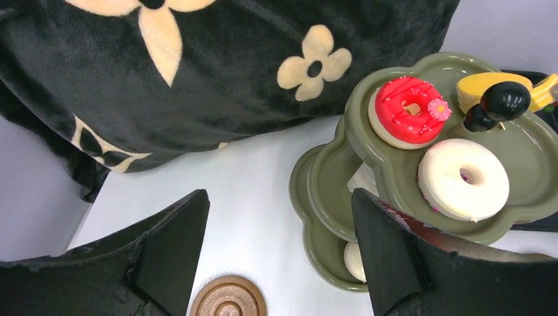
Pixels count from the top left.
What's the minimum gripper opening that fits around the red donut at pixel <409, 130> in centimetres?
6.6 centimetres
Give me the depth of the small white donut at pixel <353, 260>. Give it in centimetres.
41.2 centimetres
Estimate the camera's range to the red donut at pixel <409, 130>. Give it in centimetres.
23.8 centimetres
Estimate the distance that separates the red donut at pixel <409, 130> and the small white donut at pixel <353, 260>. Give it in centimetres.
24.5 centimetres
